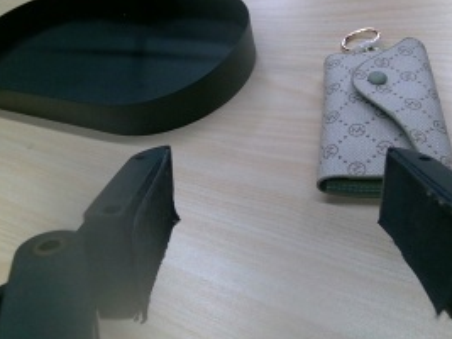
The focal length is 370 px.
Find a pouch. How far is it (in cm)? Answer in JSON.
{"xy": [376, 116], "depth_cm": 19.5}
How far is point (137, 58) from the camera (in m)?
0.32
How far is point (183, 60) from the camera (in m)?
0.30
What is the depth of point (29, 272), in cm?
5.9
